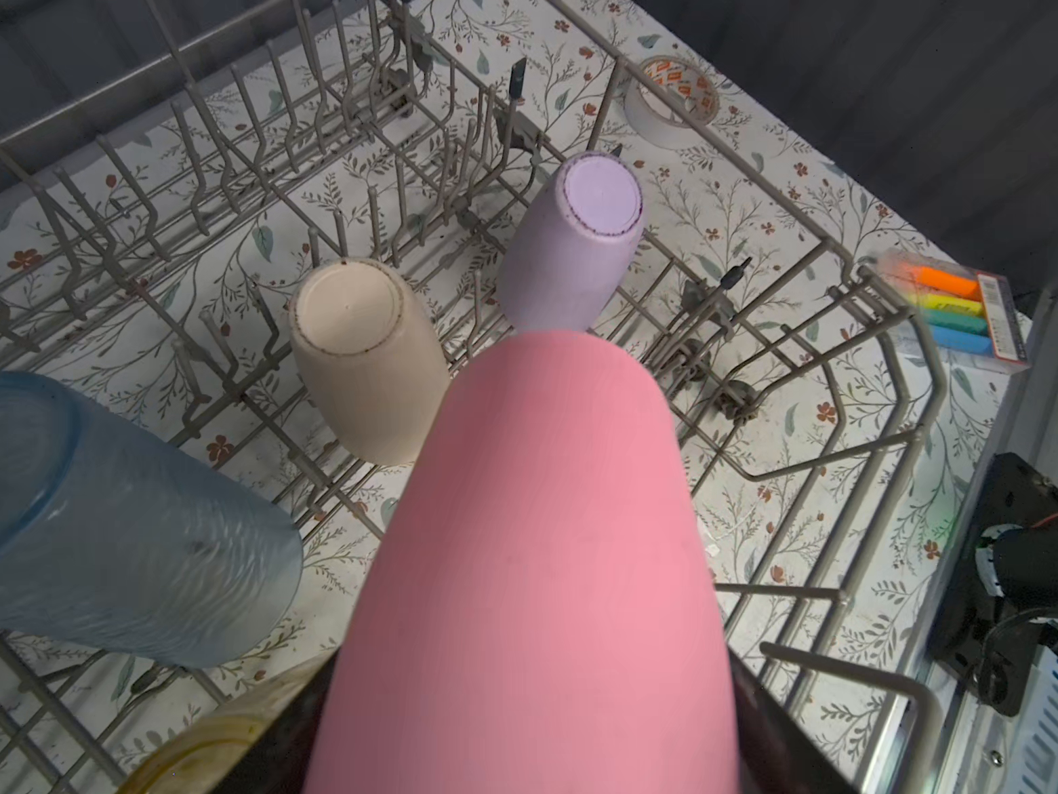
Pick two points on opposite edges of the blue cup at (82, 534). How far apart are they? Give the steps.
True size ≈ 7.7 cm
Edges: (60, 640), (109, 410)
Apparent size = √((109 - 60)² + (640 - 410)²) = 235 px
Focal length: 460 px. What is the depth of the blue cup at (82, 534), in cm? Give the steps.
Depth = focal length · true size / apparent size = 460 · 7.7 / 235 = 15.1 cm
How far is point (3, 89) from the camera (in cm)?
32.3
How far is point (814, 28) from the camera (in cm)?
47.1
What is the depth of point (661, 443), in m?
0.097
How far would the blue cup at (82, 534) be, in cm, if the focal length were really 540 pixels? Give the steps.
Depth = focal length · true size / apparent size = 540 · 7.7 / 235 = 17.7 cm
